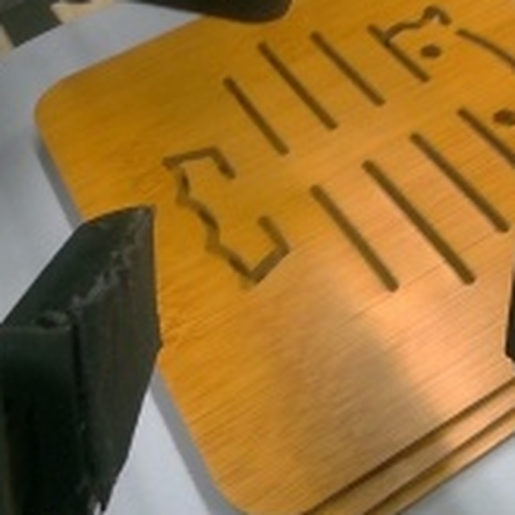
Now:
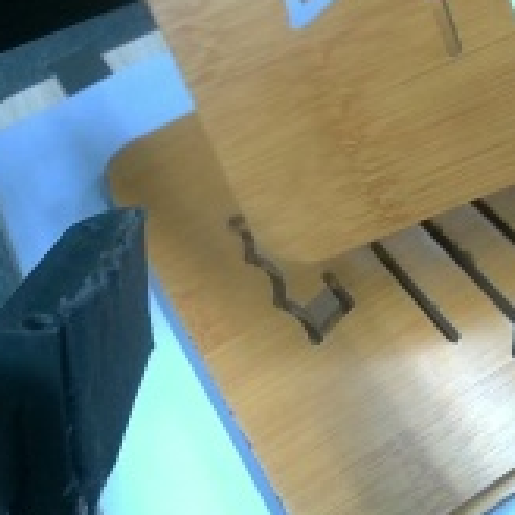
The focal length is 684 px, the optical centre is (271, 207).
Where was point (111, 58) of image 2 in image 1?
[60, 7]
